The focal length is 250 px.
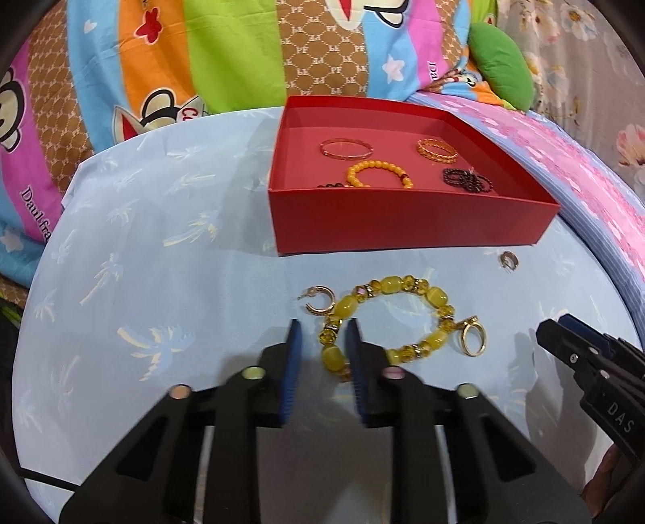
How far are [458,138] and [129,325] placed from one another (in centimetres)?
41.5

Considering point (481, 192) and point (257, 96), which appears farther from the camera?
point (257, 96)

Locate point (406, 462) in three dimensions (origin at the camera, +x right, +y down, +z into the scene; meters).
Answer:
(0.019, 0.046, 0.040)

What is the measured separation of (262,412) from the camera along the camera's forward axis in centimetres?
6.3

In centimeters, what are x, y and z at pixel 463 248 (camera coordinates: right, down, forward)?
(10.8, -1.0, 16.9)

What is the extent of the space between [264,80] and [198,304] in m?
0.344

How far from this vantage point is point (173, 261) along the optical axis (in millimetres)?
157

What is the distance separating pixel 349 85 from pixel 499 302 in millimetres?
382

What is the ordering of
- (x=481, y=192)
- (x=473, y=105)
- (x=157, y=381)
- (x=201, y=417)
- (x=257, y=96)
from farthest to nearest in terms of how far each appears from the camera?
(x=473, y=105), (x=257, y=96), (x=481, y=192), (x=157, y=381), (x=201, y=417)

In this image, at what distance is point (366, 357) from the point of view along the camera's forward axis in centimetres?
8.9

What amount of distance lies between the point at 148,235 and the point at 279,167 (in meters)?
0.126

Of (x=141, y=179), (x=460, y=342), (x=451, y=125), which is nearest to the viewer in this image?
(x=460, y=342)

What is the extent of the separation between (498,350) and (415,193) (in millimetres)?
108

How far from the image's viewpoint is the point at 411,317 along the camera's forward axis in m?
0.133

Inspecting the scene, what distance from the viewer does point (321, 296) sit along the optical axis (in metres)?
0.142

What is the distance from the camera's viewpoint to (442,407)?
6.2cm

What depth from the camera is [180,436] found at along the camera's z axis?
0.046 m

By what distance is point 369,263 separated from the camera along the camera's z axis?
0.158 meters

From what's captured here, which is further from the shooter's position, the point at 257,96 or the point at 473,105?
the point at 473,105

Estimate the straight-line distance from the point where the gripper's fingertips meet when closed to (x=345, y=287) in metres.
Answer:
0.028

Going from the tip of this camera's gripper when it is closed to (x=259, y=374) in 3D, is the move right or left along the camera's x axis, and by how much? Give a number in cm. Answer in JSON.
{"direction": "left", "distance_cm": 2.1}

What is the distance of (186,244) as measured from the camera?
0.547ft

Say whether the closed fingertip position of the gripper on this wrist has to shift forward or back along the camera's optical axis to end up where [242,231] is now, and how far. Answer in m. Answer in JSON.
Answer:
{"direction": "forward", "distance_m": 0.046}

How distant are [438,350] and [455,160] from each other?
0.837 ft

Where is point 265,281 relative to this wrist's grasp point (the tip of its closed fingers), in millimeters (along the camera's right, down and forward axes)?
(-35, -23, 18)

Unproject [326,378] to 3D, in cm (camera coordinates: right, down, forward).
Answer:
(0.2, 5.7, 11.2)

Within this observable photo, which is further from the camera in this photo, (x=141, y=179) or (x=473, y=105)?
(x=473, y=105)
